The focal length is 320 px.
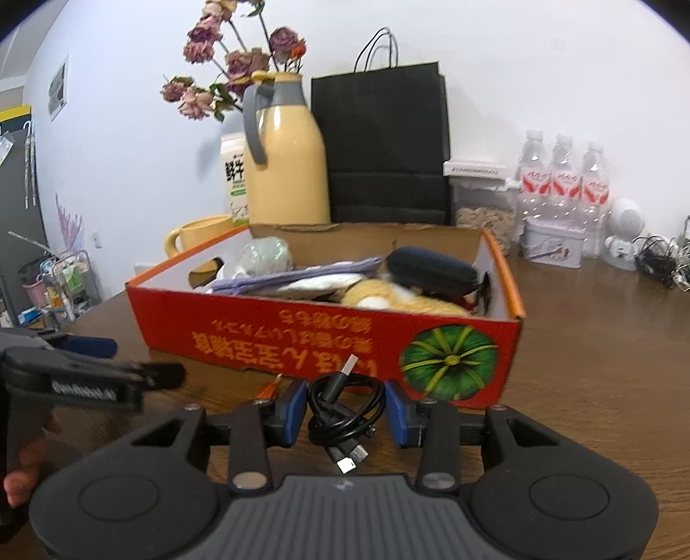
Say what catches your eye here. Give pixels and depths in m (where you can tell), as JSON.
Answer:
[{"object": "coiled black USB cable", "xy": [345, 407]}, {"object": "tin", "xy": [552, 244], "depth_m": 0.426}, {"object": "yellow thermos jug", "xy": [285, 164], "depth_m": 0.436}, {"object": "black paper bag", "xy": [384, 142], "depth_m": 0.496}, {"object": "red cardboard box", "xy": [268, 332], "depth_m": 0.213}, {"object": "milk carton", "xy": [235, 181], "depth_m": 0.570}]

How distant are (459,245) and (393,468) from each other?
0.926ft

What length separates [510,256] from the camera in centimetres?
47.4

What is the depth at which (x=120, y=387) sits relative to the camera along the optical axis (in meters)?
0.131

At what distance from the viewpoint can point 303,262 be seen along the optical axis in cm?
44.0

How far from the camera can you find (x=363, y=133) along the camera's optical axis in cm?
50.5

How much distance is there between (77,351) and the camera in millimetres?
196

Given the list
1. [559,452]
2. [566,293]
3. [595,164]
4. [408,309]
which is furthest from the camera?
[595,164]

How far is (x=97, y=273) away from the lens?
53.85 inches

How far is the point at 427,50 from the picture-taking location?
46.0cm

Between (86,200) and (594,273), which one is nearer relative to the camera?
(594,273)

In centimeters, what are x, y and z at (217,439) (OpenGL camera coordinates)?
(-3.9, -3.9, -8.7)

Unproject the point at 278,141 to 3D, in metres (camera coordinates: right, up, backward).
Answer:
(-0.099, 0.252, -0.421)

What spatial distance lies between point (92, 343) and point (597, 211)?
29.03 inches

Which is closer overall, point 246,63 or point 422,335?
point 422,335

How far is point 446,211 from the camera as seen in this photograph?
0.501 metres

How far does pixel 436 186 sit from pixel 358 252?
0.658 ft

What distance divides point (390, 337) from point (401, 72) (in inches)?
18.93
